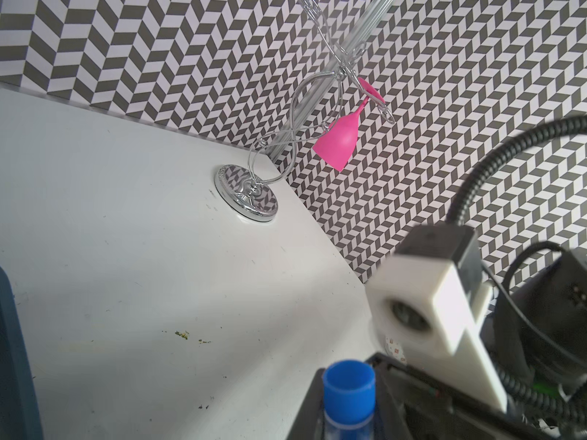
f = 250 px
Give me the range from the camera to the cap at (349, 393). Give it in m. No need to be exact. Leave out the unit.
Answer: 0.07
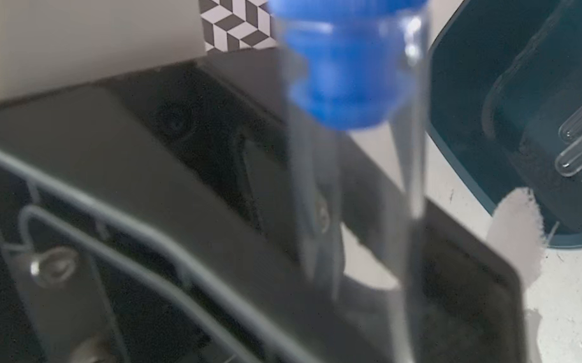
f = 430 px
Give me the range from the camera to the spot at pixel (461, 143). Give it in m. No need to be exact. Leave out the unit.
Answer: 0.26
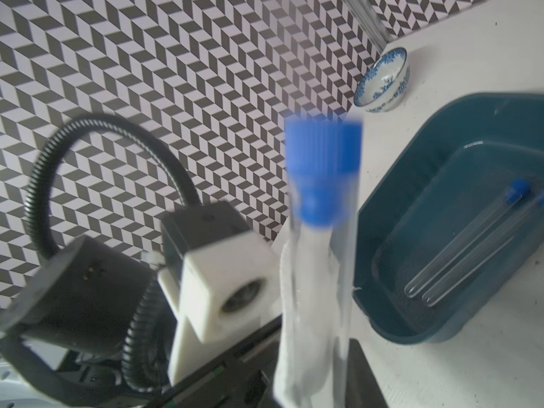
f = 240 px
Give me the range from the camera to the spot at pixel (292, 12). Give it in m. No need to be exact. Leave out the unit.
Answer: 0.54
